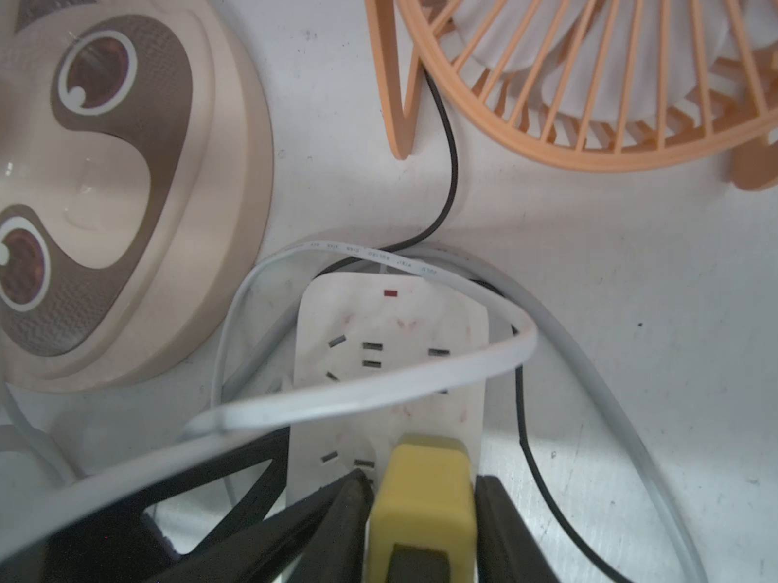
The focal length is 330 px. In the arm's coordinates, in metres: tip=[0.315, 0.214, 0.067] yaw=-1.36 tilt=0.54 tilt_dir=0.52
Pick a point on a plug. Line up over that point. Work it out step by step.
Plug: at (420, 505)
Going straight down, the gripper lands at: (396, 486)
Gap right in the picture: about 0.008 m
Gap up in the picture: about 0.005 m (measured in the arm's xy plane; from this camera angle, the point appears below the landing spot)
Picture right, in the arm's axes = (cos(yaw), sin(yaw)) = (cos(-1.36), sin(-1.36)) = (0.209, -0.978)
Picture up, in the arm's axes = (-sin(yaw), cos(yaw)) = (0.978, 0.209)
Move = gap right * picture right + gap up * picture up = 0.008 * (0.209, -0.978) + 0.005 * (0.978, 0.209) = (0.007, -0.007) m
Goal = tip + move = (0.315, 0.214) + (0.007, -0.007) = (0.322, 0.207) m
Length of the move = sqrt(0.007^2 + (-0.007)^2) = 0.010 m
Lined up before the move (within 0.02 m)? 0.010 < 0.02, so yes
